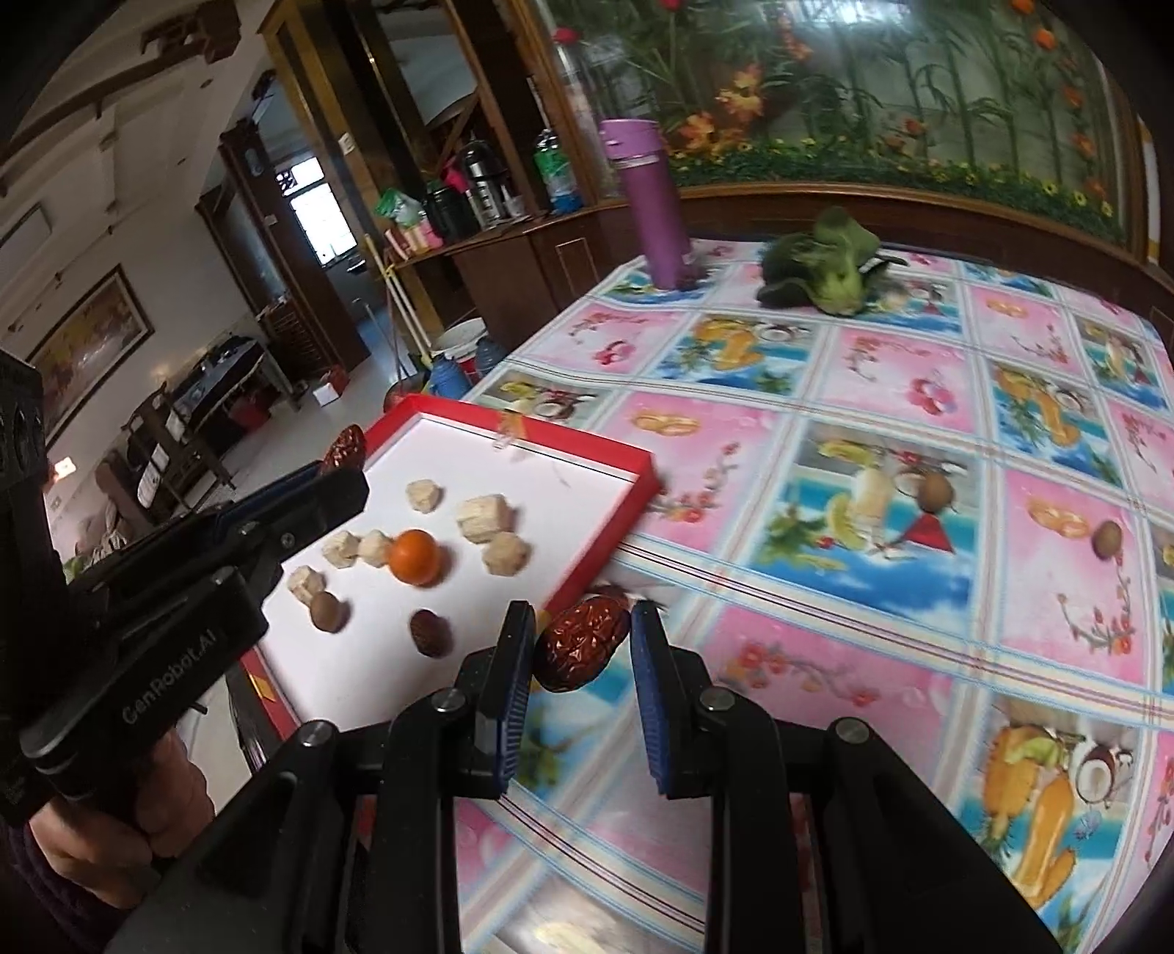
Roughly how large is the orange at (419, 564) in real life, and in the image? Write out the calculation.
Physical size ≈ 3.3 cm
Edge pixels: (397, 536), (433, 581)
Apparent size = √((433 - 397)² + (581 - 536)²) = 58 px
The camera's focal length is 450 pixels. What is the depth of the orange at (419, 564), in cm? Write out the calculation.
Depth = focal length · physical size / apparent size = 450 · 3.3 / 58 = 25.6 cm
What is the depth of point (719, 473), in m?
0.263
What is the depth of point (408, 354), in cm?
221.0
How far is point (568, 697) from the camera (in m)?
0.193
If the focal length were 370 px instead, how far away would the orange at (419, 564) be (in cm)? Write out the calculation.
Depth = focal length · physical size / apparent size = 370 · 3.3 / 58 = 21.1 cm
